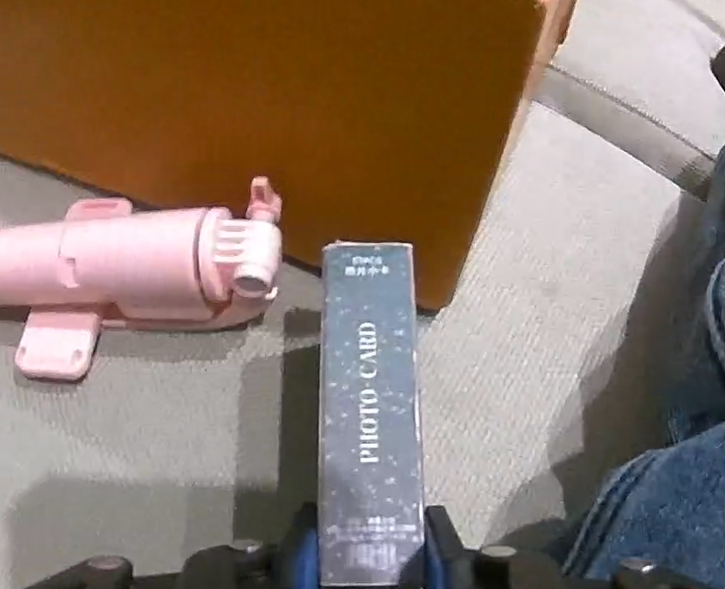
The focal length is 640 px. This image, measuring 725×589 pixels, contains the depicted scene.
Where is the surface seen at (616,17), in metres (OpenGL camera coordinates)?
(0.171, 0.196, -0.391)

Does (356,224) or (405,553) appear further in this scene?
(356,224)

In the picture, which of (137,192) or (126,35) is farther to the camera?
(137,192)

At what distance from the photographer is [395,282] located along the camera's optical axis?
15.2 centimetres

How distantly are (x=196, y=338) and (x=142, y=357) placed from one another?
2.0 centimetres

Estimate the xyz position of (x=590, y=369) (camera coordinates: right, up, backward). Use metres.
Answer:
(0.083, -0.026, -0.223)

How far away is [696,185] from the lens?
0.327m

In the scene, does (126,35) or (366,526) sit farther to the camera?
(126,35)

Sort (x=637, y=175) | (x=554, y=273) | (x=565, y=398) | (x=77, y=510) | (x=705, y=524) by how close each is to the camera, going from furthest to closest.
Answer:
(x=637, y=175) > (x=554, y=273) > (x=565, y=398) > (x=77, y=510) > (x=705, y=524)

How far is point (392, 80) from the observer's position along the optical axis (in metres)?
0.164

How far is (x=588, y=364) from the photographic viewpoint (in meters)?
0.224

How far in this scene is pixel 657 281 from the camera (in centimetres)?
25.1

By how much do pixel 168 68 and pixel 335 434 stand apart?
0.424ft

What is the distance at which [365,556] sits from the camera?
11.9 centimetres

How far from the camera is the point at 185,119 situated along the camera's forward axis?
0.667 ft

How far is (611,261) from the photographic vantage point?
0.254 metres

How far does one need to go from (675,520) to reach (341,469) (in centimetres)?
7.5

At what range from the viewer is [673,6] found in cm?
41.8

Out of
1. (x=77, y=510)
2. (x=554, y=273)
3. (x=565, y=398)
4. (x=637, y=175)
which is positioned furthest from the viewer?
(x=637, y=175)

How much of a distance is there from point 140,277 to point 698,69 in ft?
1.255

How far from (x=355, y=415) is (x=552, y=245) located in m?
0.152

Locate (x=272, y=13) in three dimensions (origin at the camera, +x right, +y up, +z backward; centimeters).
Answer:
(-2.5, 7.7, -16.2)

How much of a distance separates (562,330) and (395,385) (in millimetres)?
116
